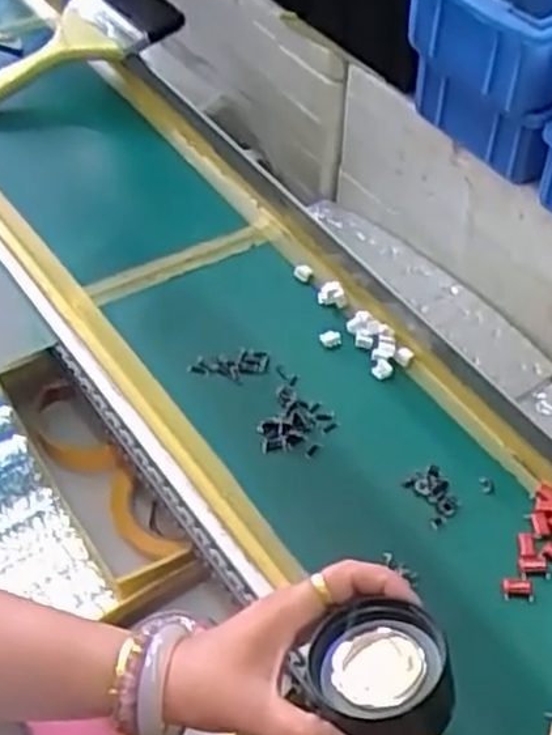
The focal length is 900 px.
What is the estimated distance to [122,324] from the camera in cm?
66.9

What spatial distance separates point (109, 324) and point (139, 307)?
0.03 m

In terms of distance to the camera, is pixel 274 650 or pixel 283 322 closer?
pixel 274 650

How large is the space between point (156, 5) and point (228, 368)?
42.2 centimetres

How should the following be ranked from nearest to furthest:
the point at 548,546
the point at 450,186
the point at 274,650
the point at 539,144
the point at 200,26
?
the point at 274,650 < the point at 548,546 < the point at 539,144 < the point at 450,186 < the point at 200,26

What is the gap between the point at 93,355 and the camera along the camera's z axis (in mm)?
647

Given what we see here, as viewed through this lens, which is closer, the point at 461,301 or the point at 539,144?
the point at 539,144

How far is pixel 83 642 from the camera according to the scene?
17.46 inches

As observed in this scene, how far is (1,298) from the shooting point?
0.71m

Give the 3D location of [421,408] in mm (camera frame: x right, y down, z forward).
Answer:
(102, 29, 620)

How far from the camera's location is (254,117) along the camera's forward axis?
943mm

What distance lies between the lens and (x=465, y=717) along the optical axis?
1.525ft

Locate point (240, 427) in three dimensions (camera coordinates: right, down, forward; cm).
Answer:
(-2.4, 4.0, 59.8)

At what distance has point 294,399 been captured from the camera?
616 millimetres

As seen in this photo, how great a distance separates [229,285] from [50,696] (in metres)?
0.35

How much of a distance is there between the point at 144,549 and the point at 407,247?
1.173 ft

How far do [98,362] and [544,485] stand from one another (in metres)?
0.32

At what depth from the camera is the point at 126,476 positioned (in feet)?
2.22

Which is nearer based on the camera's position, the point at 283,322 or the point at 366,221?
the point at 283,322

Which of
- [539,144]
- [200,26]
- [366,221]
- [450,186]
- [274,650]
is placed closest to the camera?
[274,650]

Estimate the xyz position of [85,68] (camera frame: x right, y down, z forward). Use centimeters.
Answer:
(-17.6, -27.6, 88.4)

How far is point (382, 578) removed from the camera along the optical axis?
1.375ft

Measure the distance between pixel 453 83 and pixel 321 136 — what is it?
21.0 centimetres
